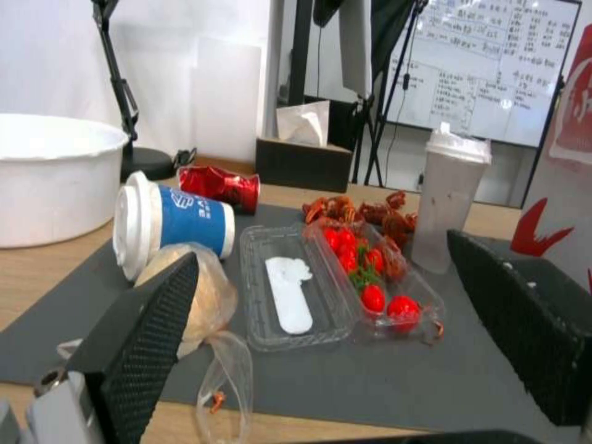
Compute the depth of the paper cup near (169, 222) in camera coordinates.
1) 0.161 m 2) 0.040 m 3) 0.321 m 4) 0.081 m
3) 0.321 m
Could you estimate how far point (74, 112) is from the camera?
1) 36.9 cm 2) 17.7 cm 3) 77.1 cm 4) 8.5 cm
3) 77.1 cm
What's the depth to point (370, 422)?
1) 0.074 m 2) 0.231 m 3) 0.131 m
2) 0.231 m
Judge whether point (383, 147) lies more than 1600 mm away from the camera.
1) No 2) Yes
2) Yes
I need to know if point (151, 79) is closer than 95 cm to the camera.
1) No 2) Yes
2) Yes
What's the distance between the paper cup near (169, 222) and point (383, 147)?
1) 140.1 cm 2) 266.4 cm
2) 266.4 cm
